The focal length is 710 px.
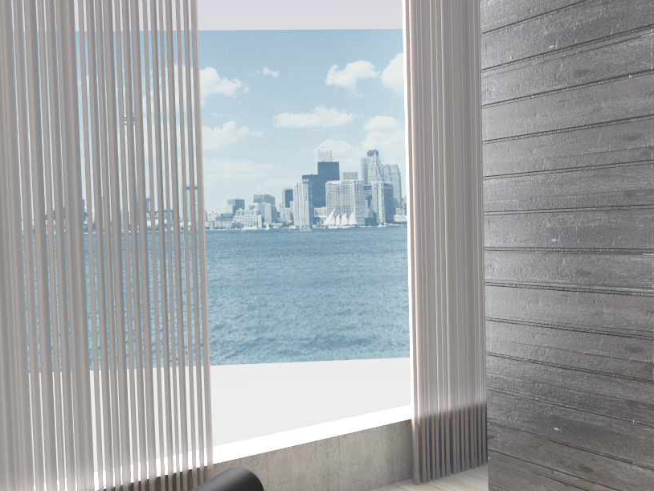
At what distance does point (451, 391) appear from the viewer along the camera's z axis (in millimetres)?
3118

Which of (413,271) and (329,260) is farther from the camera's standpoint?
(329,260)

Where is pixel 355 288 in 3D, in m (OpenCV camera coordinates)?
(1.28, 1.91, 31.95)

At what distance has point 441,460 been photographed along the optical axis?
3085 mm

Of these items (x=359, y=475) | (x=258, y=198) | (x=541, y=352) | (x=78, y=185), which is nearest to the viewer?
(x=78, y=185)

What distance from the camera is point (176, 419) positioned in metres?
2.39

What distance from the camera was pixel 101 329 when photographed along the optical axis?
2.25 metres

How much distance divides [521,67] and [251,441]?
5.65 feet

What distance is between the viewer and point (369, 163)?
31.9 m

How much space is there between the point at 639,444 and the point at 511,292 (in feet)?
2.08

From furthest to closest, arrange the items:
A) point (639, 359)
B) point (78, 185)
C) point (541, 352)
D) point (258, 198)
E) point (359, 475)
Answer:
point (258, 198)
point (359, 475)
point (541, 352)
point (78, 185)
point (639, 359)

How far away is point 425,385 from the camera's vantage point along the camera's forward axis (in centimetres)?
303

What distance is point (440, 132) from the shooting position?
3.06 metres

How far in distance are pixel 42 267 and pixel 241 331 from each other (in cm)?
2983

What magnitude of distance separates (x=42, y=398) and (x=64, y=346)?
167 millimetres

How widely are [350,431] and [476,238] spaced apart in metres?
1.01

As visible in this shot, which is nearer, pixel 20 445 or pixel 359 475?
pixel 20 445

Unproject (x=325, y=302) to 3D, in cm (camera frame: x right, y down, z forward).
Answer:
(-5, 256, 3187)

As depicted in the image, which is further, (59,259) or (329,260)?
(329,260)

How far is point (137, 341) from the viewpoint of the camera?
231cm

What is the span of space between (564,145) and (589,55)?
28 centimetres

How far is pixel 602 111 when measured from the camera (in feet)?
7.04

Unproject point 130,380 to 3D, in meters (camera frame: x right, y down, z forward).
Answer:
(-0.64, 0.44, 2.30)
